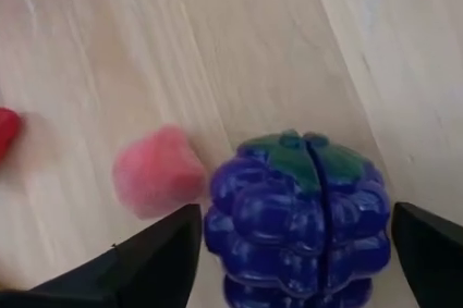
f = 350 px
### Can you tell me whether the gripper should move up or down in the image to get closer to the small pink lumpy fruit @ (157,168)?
up

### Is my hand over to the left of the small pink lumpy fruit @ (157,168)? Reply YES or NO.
NO

